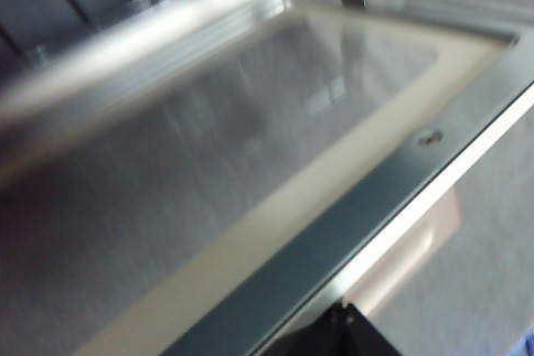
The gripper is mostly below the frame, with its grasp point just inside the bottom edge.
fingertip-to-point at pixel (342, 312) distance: 0.3 inches
